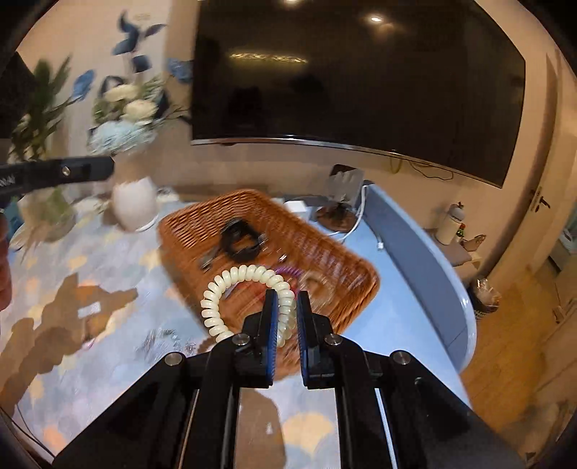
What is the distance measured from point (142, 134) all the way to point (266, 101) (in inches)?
8.14

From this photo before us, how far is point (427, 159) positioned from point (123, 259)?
65.7 cm

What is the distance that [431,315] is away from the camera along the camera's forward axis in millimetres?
282

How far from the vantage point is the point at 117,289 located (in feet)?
0.873

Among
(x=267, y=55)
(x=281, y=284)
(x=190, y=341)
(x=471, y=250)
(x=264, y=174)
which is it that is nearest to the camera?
(x=281, y=284)

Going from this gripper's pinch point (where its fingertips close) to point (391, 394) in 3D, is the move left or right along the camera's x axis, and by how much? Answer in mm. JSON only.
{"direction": "right", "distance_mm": 33}

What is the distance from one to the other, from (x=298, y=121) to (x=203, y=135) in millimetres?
159

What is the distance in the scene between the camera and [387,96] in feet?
1.033

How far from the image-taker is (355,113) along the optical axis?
334 mm

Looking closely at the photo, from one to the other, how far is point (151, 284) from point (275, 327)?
282 mm

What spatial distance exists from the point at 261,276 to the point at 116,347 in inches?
9.58

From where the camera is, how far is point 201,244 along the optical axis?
350mm

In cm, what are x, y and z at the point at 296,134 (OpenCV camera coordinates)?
(1.5, -17.9, 34.6)

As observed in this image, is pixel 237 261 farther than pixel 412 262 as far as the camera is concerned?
No

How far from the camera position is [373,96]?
315 mm

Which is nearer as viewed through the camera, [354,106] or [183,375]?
[183,375]

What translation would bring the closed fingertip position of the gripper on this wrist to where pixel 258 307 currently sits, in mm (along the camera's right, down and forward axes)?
(-37, 48, 136)

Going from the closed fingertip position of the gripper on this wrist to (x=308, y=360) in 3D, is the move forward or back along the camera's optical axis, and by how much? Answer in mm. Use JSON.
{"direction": "back", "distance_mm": 58}

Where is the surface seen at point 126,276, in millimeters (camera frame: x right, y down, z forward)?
(-264, 60, 289)

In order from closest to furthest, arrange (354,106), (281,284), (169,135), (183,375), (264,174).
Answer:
(183,375)
(281,284)
(354,106)
(169,135)
(264,174)

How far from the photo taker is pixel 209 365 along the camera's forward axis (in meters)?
0.063

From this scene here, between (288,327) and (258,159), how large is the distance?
426 mm

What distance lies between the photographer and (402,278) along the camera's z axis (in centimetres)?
35.2

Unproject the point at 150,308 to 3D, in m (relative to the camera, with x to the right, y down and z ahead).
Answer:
(-0.191, 0.095, 0.255)

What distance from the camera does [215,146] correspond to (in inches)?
17.05

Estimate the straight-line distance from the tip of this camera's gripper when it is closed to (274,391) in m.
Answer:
0.145

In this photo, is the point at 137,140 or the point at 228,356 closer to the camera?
the point at 228,356
